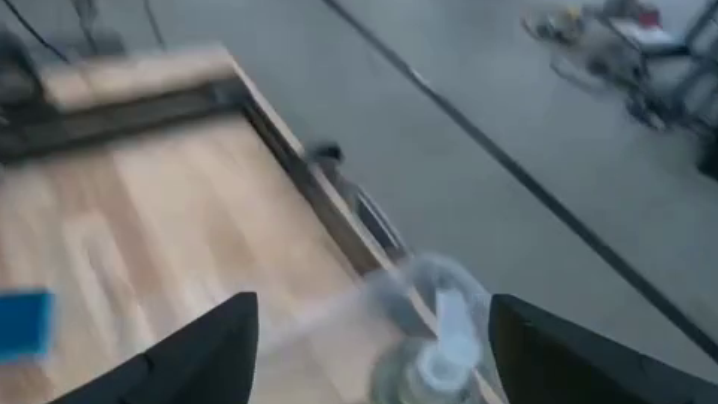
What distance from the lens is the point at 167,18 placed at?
2.587 m

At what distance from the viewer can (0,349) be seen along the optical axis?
407 mm

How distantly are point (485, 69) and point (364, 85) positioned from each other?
780 millimetres

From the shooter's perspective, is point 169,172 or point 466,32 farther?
point 466,32

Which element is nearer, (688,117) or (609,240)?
(609,240)

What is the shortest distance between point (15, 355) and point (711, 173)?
2.928 metres

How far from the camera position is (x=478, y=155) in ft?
7.415

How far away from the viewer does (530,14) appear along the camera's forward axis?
3.445 metres

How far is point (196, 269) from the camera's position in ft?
1.693

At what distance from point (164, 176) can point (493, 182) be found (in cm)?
175.0

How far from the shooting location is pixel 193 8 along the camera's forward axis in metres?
2.709

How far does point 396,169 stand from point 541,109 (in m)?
1.025

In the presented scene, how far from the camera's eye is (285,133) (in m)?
0.677

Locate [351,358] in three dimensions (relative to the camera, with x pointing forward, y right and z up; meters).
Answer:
(0.478, -0.008, -0.157)

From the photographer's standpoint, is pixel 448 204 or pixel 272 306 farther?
pixel 448 204

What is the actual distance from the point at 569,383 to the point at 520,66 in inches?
121.53

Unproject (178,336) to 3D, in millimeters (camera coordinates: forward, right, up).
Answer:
(79, -31, -23)

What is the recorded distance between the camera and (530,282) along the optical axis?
178.9 cm

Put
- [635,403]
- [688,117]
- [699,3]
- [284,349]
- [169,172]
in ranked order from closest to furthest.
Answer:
1. [635,403]
2. [284,349]
3. [169,172]
4. [688,117]
5. [699,3]

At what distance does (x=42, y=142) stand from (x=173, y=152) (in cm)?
15.6

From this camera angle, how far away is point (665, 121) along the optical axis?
8.949 ft

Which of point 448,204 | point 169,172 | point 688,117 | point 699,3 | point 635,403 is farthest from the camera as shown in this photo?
point 699,3

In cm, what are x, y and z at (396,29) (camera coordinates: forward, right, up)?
(297.5, 21.7, 103.0)
